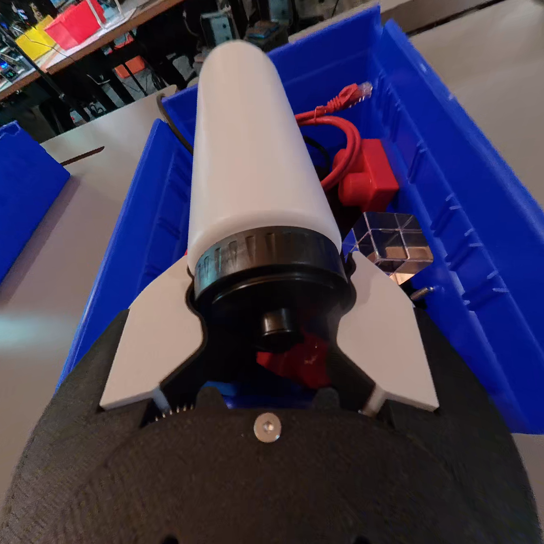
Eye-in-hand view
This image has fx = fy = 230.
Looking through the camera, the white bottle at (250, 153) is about 10.0 centimeters away.
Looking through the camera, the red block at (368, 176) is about 18.3 centimeters away.
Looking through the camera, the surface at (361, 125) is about 24.1 centimeters away.
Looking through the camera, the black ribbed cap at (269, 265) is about 7.5 centimeters away.
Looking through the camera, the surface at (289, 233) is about 8.2 centimeters away.
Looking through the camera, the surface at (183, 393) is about 6.8 centimeters away.
